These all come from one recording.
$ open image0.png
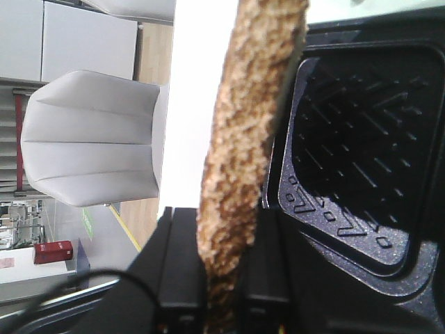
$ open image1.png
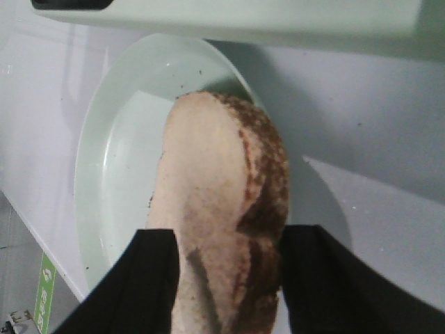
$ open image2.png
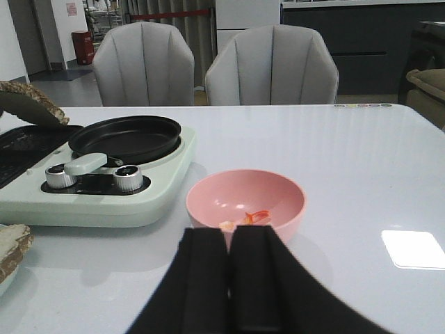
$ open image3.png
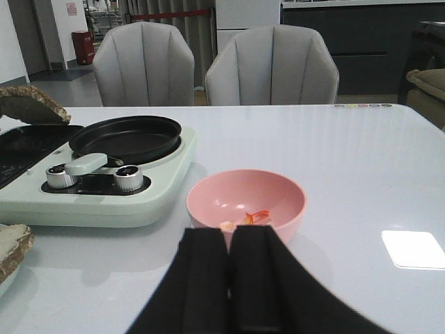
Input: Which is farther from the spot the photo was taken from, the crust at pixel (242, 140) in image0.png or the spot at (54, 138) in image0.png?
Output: The spot at (54, 138) in image0.png sits farther back.
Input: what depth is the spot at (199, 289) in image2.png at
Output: Around 3.3 inches.
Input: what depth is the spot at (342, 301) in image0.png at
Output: Depth: 2.8 inches.
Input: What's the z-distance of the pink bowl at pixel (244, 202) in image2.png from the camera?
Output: 16.9 inches, roughly.
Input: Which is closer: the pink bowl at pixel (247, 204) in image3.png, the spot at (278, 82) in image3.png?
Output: It's the pink bowl at pixel (247, 204) in image3.png.
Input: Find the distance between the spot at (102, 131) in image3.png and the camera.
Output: Around 22.2 inches.
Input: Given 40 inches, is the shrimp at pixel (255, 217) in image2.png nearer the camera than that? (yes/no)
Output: yes
